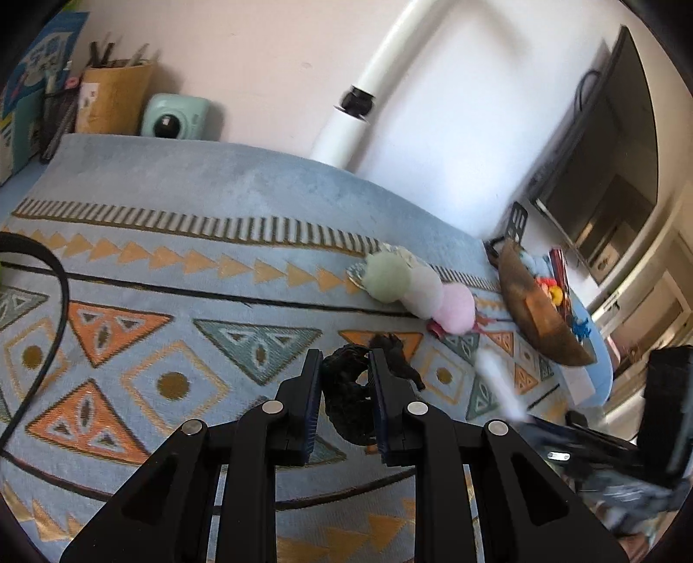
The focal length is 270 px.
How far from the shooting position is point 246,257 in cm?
19.6

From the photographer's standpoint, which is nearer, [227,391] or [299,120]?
[227,391]

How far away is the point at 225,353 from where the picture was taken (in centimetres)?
13.8

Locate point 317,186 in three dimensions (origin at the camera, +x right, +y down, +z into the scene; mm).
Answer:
(-29, -113, 276)

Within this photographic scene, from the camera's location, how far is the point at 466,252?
42.6cm

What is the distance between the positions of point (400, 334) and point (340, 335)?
57mm

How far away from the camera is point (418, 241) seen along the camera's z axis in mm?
353

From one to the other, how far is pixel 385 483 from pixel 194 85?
429 millimetres

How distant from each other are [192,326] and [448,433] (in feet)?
0.463

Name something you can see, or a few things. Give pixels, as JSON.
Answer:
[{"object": "dark bracelet", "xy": [347, 399]}]

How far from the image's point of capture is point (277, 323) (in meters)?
0.169

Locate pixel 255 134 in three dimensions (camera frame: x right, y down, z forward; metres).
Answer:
(-0.115, -0.203, 0.293)

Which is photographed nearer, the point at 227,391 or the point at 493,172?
the point at 227,391

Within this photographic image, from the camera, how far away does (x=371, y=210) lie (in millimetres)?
312

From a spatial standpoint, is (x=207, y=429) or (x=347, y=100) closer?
(x=207, y=429)

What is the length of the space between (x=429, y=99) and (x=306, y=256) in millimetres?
300

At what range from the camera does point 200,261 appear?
17.2 cm

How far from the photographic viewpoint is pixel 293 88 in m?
0.260
